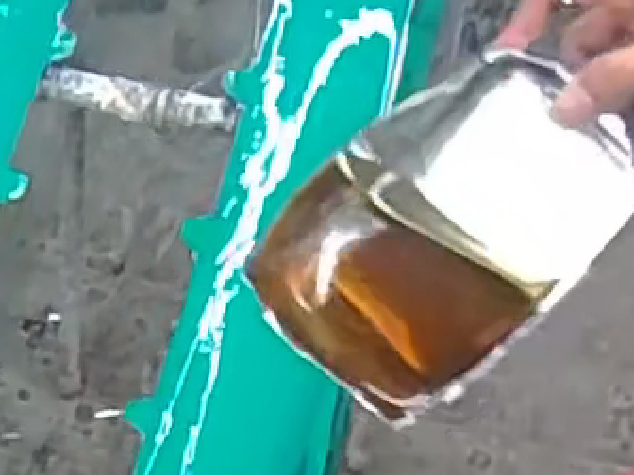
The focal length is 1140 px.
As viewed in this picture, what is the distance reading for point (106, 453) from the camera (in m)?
1.47

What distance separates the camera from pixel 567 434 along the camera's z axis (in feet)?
4.88

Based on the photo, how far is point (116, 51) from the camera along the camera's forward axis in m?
1.73

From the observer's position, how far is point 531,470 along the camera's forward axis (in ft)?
4.78

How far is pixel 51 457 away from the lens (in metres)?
1.46

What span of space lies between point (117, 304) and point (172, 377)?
853 millimetres

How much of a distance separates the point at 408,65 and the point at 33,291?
87.1 centimetres

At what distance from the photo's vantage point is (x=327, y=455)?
71.5 centimetres

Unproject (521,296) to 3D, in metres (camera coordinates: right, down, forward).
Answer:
(0.103, 0.030, 0.600)

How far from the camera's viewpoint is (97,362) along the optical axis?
4.987ft

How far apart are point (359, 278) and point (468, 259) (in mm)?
57

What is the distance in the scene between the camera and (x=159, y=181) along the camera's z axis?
5.339ft

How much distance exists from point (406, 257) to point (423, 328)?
0.04 metres

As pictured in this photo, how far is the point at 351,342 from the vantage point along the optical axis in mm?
572

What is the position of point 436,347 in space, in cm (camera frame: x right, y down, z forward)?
(6.0, 5.6, 59.4)

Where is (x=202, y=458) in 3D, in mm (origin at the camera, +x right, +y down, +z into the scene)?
(-69, 135, 692)

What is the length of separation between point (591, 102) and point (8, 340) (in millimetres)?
1199
